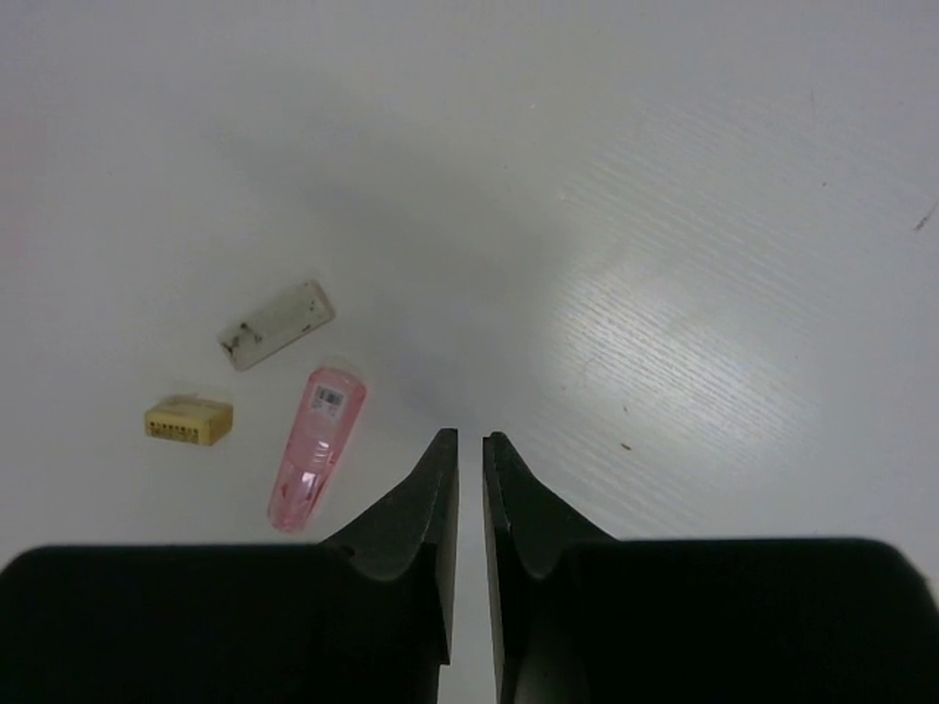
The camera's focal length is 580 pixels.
Input: Where's the pink stub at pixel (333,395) relative to the claw, left or right?
Output: left
Input: Tell me the along-axis distance from the gripper's tips to the pink stub. [cm]
Output: 8.4 cm
